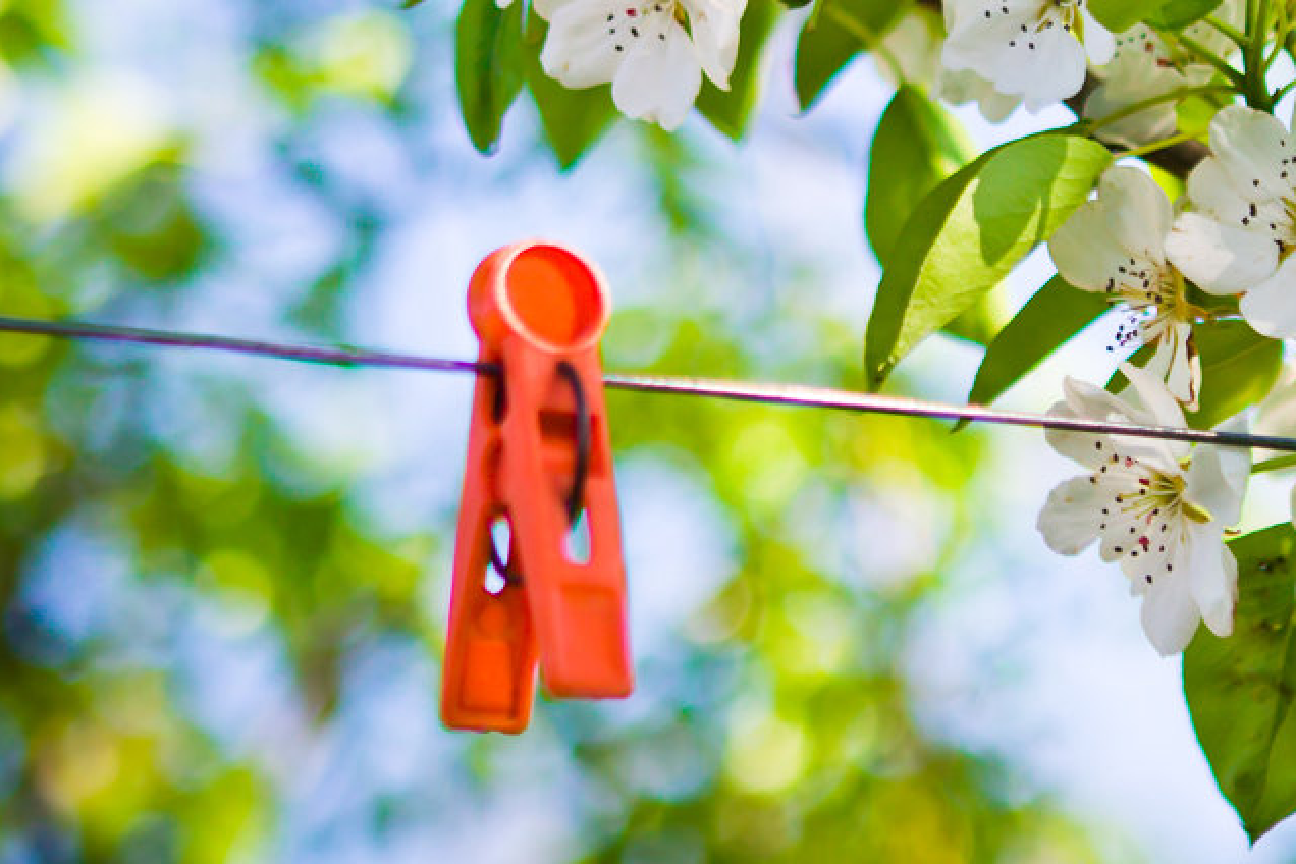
Q: depth from camera for the orange plastic clothespin at 538,500
Measure in inches. Format: JSON
A: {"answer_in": 11.3}
Q: So is the point at 502,339 further from the camera than 6 in, would you say? Format: JSON
A: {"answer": true}
Q: Where along the depth axis is the point at 628,7, counting from the camera (inches)? Format: JSON
A: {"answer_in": 13.7}
Q: What's the straight distance from the orange plastic clothespin at 538,500 over to the point at 516,365 (inches)? Format: JSON
A: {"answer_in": 0.7}
Q: In three-dimensional space, how far apart are the point at 502,339 and the point at 1172,327 (inches)? Format: JSON
A: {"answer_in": 3.8}
